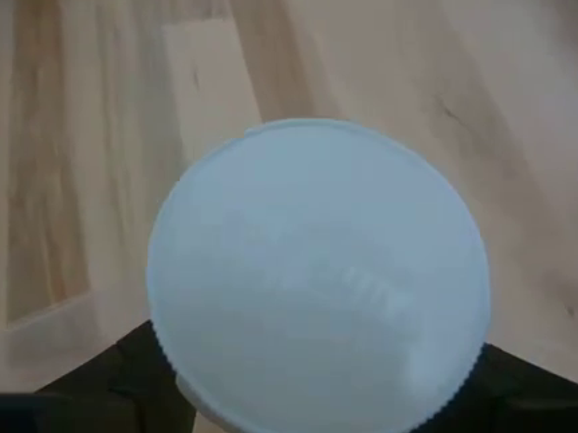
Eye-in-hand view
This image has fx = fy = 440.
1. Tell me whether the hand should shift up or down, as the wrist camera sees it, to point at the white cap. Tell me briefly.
Up from the camera's view.
